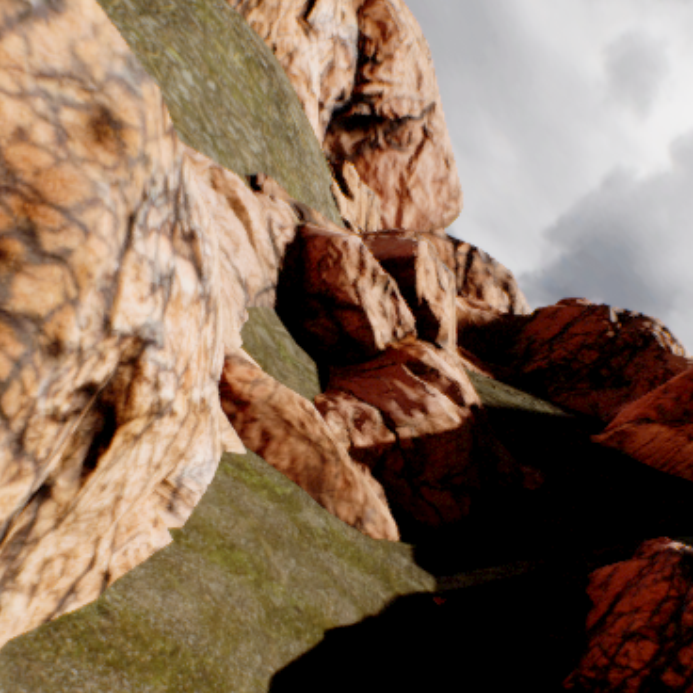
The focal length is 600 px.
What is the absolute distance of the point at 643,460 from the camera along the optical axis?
86.3ft

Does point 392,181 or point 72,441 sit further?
point 392,181

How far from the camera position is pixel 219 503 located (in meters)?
12.7

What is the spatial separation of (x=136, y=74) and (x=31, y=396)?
3.61 meters

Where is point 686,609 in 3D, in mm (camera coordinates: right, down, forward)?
(6947, 5381, 11554)

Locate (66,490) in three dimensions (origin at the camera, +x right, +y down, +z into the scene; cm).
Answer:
(-331, 173, 702)

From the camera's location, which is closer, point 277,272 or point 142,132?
point 142,132

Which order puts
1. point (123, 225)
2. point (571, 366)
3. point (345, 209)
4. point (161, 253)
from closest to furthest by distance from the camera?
point (123, 225), point (161, 253), point (571, 366), point (345, 209)

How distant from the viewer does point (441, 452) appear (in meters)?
21.0

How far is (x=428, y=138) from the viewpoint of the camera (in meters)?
74.4

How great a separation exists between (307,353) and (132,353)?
59.3 feet

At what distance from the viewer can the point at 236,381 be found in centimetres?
1591

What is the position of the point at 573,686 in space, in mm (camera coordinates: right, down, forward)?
(4685, 7027, 11497)

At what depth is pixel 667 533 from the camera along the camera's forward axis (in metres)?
17.9

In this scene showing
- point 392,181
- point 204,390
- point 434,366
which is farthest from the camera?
point 392,181

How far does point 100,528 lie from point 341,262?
64.0 feet

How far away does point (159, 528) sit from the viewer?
10282 millimetres

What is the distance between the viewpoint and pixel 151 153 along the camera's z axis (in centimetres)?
700

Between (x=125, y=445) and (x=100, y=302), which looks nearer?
(x=100, y=302)

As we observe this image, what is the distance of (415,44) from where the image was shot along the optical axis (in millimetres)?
67632

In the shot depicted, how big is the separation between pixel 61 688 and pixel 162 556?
10.2 ft

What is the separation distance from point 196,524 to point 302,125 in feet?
135

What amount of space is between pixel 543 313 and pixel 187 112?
3561cm
